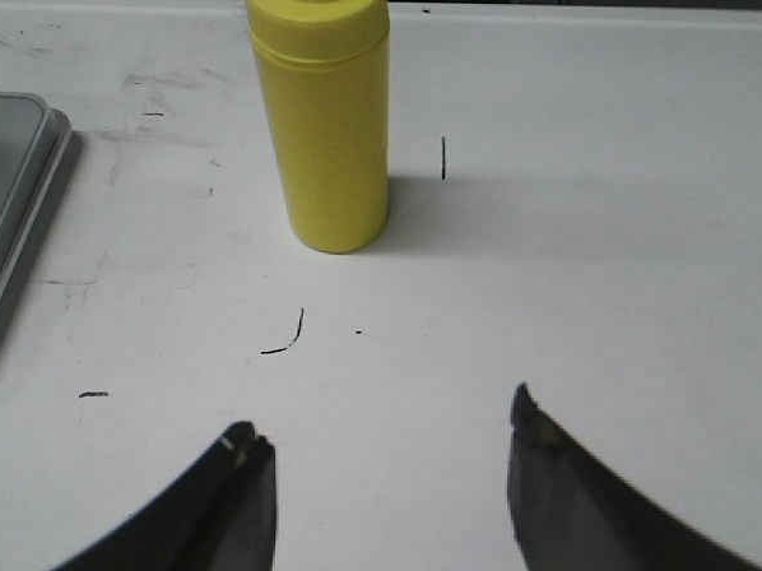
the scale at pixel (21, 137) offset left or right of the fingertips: left 22 centimetres
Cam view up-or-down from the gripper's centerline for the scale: up
